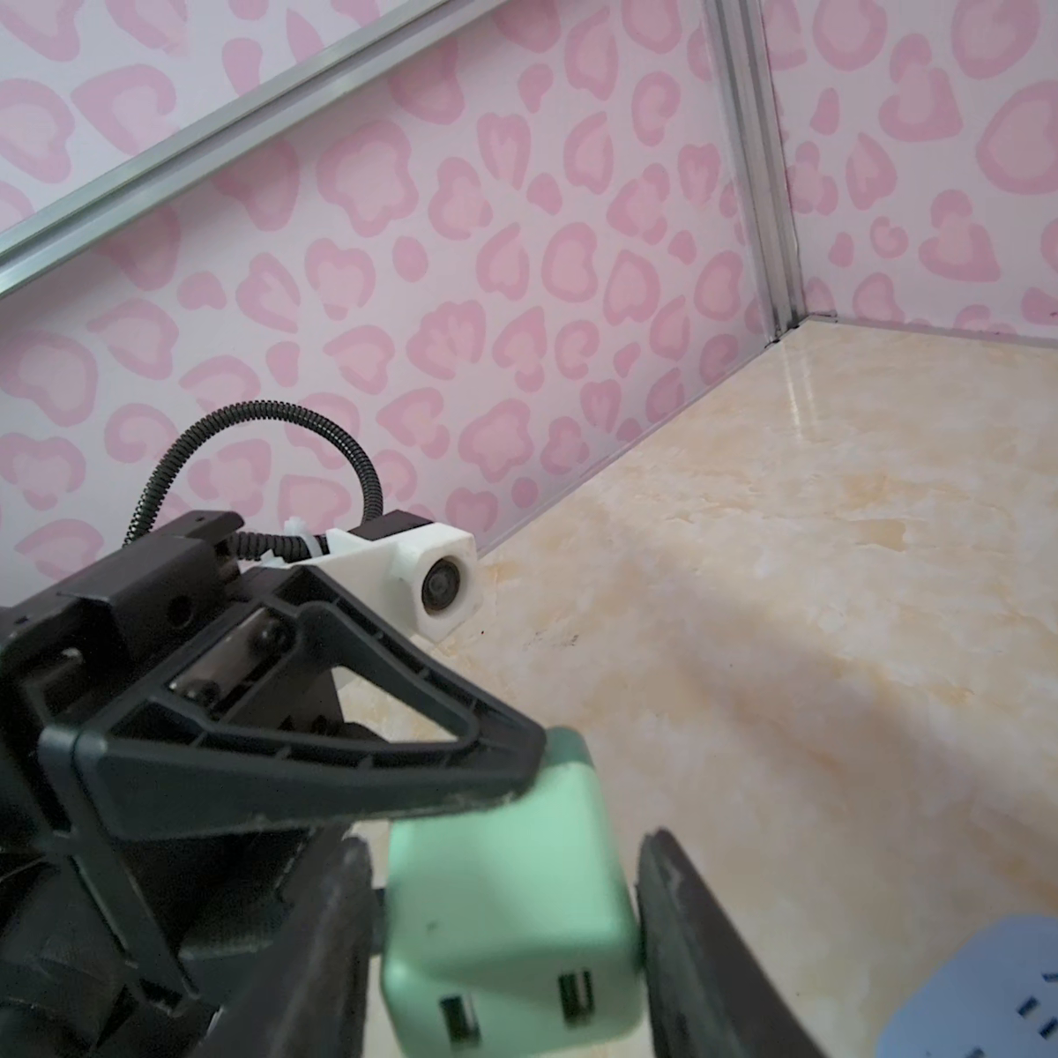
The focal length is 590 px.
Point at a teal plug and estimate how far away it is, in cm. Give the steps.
Position in the image: (509, 938)
Opposite edges: (385, 932), (623, 873)
Size in pixels = √((623 - 385)² + (932 - 873)²) = 245 px
Real size ≈ 3.7 cm
Distance = focal length × real size / size in pixels = 590 × 3.7 / 245 = 8.9 cm
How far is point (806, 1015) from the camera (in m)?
0.245
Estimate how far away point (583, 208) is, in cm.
60.2
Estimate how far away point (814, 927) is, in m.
0.265
